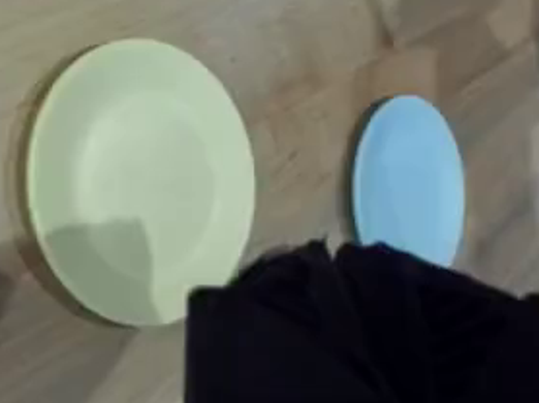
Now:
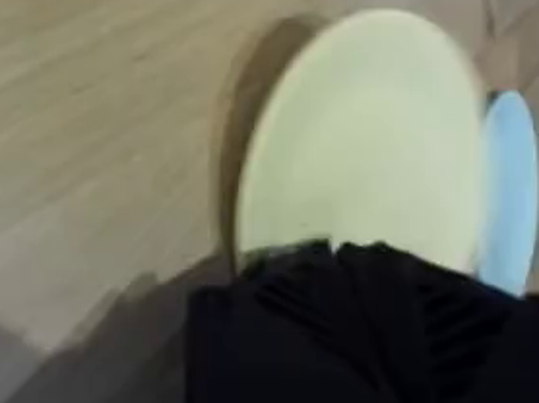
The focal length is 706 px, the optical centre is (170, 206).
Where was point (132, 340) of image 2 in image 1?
out of view
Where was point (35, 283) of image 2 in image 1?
out of view
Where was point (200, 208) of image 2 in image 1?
out of view
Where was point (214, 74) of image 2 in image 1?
[11, 88]
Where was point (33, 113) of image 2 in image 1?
out of view
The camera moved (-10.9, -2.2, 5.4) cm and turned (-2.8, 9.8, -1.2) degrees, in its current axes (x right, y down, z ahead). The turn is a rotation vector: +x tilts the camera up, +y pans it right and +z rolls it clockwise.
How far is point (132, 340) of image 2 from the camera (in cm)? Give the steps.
In image 1: out of view, so can't triangulate
Depth ≈ 16.2 cm
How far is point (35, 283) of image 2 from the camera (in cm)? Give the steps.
In image 1: out of view, so can't triangulate
Depth ≈ 14.0 cm
